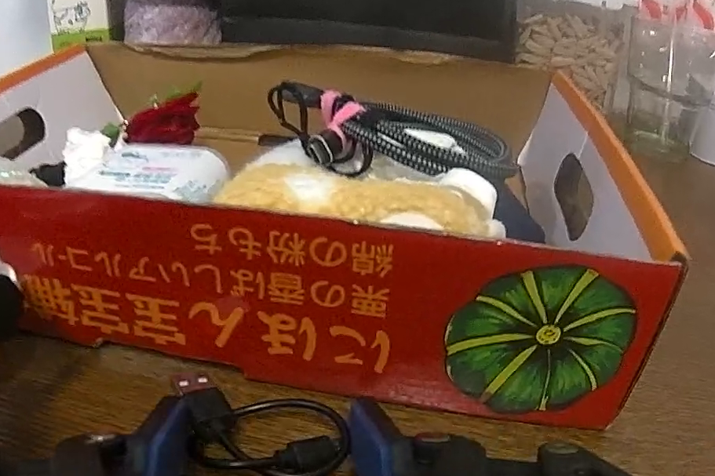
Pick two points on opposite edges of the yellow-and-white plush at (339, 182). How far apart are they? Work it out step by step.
True size ~ 9.4 cm
Endpoints: (241, 170), (495, 203)
Apparent size = sqrt((495 - 241)**2 + (203 - 170)**2) = 256 px
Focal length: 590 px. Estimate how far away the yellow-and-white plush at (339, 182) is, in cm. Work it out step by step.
Distance = focal length * true size / apparent size = 590 * 9.4 / 256 = 21.7 cm
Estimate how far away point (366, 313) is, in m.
0.171
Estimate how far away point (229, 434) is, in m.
0.176
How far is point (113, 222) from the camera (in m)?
0.177
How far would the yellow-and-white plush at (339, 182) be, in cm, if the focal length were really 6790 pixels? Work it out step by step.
Distance = focal length * true size / apparent size = 6790 * 9.4 / 256 = 249.3 cm
